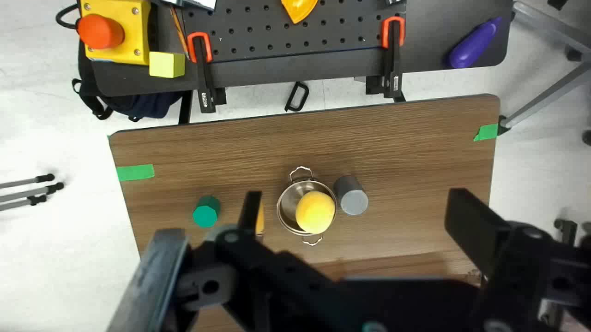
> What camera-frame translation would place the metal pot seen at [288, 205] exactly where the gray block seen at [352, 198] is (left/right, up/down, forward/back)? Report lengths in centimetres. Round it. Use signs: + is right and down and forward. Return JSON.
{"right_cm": 10, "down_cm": -2, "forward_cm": -5}
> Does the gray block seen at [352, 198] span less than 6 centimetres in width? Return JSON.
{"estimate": true}
